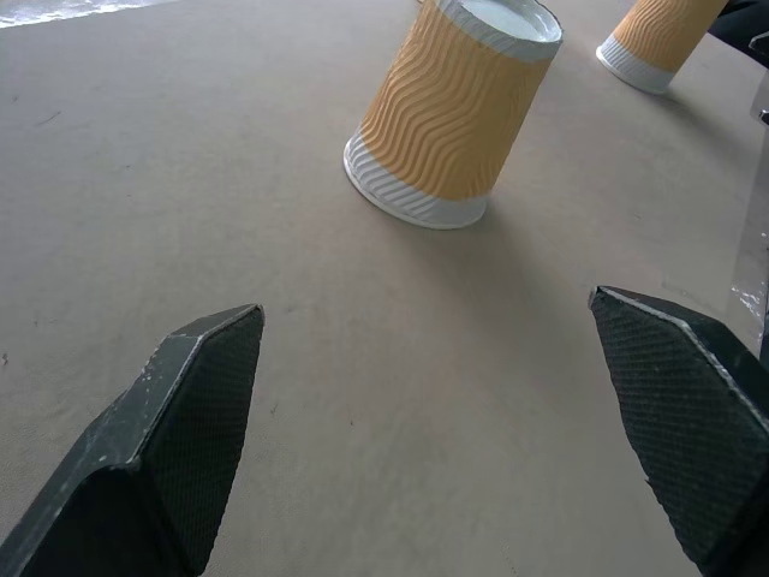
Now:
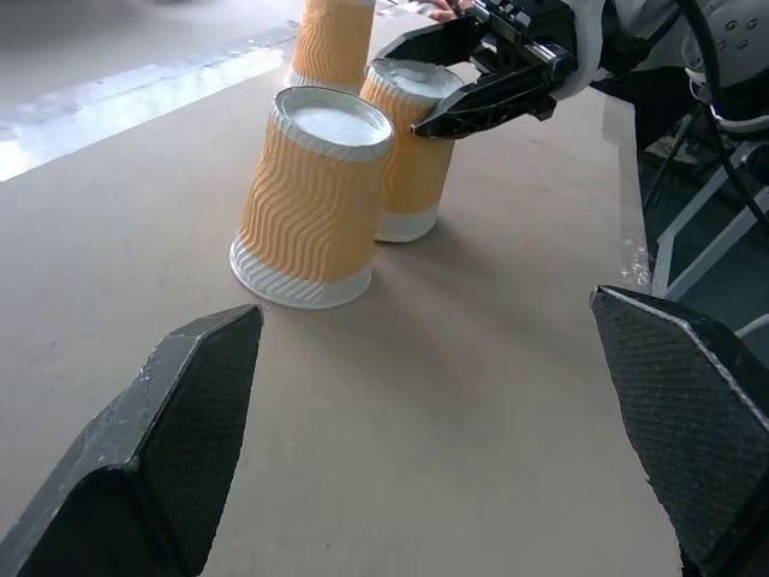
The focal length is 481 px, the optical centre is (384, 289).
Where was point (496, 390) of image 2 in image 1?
[603, 360]
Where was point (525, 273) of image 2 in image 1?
[657, 247]
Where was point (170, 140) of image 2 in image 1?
[304, 27]
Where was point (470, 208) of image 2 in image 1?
[606, 165]
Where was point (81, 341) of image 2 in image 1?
[184, 197]
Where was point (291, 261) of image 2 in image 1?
[410, 166]
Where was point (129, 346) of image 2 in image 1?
[229, 214]
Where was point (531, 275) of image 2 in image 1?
[663, 252]
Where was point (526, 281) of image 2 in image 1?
[656, 257]
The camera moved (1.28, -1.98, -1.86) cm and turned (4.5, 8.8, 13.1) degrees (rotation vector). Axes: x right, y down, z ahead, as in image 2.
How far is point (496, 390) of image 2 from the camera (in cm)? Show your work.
Match in image 1: (603, 360)
Lens distortion: small
Without the rotation = (603, 360) rotated by (-4.5, -8.8, -13.1) degrees = (535, 352)
Disparity in x = 535 - 496 = 39 px
Pixels from centre = 535 - 384 = 151 px
Depth = (focal length * move right - pixels from centre * move ahead) / disparity = (481 * 1.28 - 151 * (-1.86)) / 39 = (615.68 - (-280.86)) / 39 = 896.54 / 39 = 23.0 cm
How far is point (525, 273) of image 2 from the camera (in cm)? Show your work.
Match in image 1: (657, 247)
Lens distortion: small
Without the rotation = (657, 247) rotated by (-4.5, -8.8, -13.1) degrees = (555, 238)
Disparity in y = 238 - 273 = -35 px
Pixels from centre = 238 - 289 = -51 px
Depth = (focal length * move down - pixels from centre * move ahead) / disparity = (481 * (-1.98) - (-51) * (-1.86)) / (-35) = (-952.38 - 94.86) / (-35) = -1047.24 / (-35) = 29.9 cm
